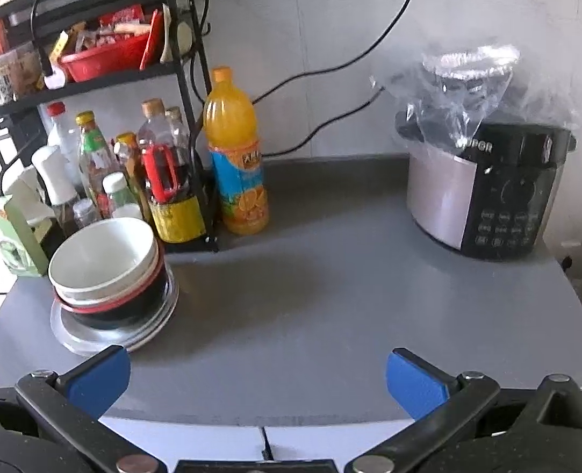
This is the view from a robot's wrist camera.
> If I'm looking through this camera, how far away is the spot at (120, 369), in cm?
11.1 cm.
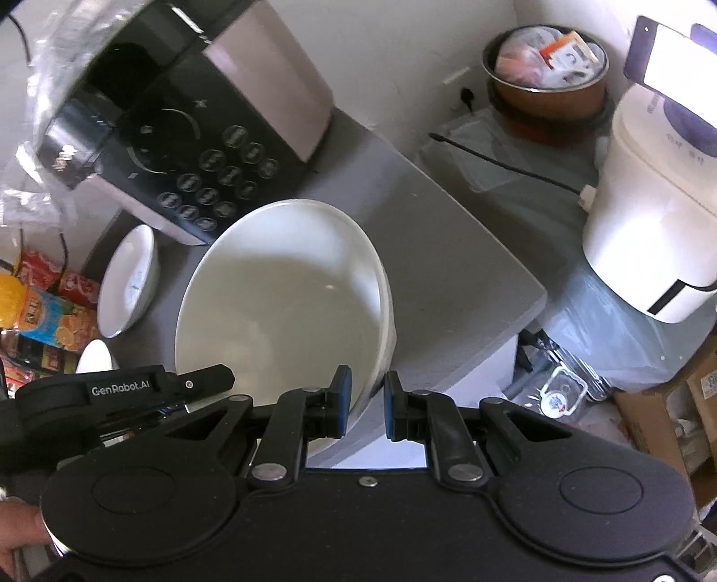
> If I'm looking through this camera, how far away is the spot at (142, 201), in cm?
23.0 cm.
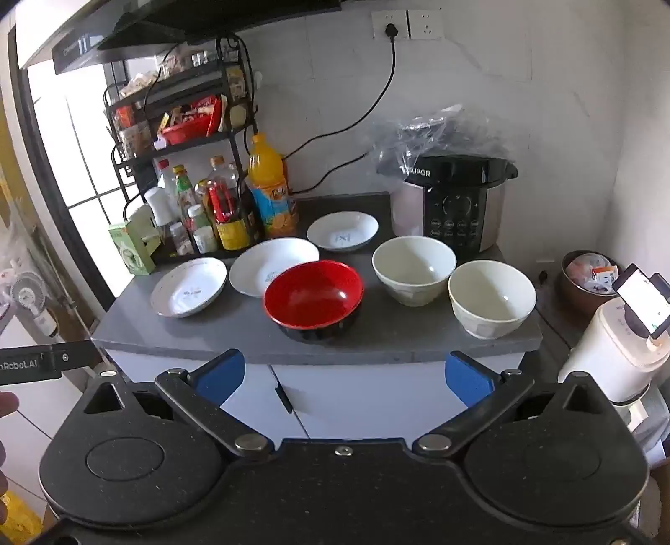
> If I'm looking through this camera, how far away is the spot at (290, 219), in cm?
75.9 cm.
